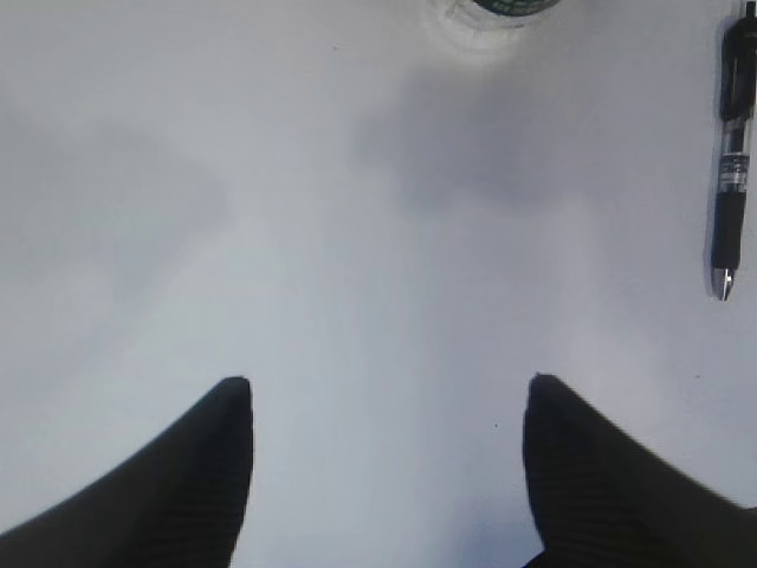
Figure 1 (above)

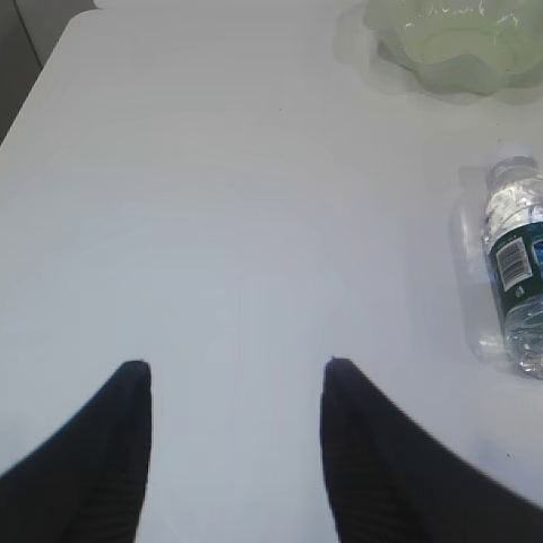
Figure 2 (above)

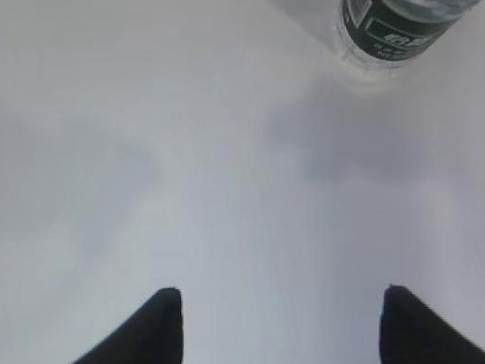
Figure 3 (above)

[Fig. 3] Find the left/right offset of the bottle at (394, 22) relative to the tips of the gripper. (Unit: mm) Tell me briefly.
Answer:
Looks like 52 mm right.
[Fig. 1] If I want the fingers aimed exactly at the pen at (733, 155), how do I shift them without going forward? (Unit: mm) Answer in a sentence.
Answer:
Correction is 172 mm right and 19 mm up.
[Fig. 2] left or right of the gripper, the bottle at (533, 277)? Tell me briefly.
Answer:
Right, as far as I can tell.
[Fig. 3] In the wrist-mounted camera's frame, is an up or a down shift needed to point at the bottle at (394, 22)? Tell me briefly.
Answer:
Up, as the camera sees it.
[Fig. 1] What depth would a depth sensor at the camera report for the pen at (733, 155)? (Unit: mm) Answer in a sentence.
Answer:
It's 291 mm away.
